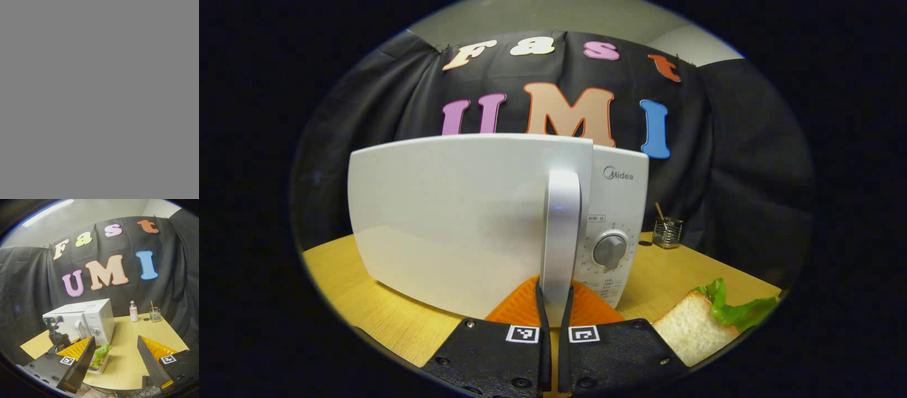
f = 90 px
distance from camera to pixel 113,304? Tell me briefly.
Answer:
Around 81.0 centimetres.
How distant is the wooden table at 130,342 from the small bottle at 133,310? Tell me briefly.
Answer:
29.4 centimetres
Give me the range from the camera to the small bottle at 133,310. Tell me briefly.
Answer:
I'd estimate 62.0 centimetres.
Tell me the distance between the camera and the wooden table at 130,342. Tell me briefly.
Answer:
About 39.5 centimetres from the camera.
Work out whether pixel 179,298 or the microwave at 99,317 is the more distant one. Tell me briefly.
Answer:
Pixel 179,298 is the more distant one.
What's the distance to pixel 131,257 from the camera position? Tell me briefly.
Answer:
66.7 centimetres or so.
